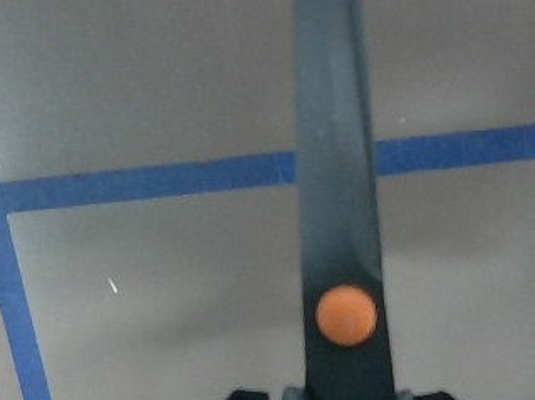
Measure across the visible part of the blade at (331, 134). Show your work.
True size ~ 1.3 cm
Edge pixels: (298, 138), (369, 131)
Apparent size = sqrt((369 - 298)**2 + (138 - 131)**2) = 71 px
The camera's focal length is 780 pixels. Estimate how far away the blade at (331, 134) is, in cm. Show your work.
Depth = focal length * true size / apparent size = 780 * 1.3 / 71 = 14.3 cm
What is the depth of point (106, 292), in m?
0.250
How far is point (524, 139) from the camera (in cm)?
22.6
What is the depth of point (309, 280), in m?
0.139
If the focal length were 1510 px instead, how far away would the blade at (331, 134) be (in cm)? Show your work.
Depth = focal length * true size / apparent size = 1510 * 1.3 / 71 = 27.6 cm
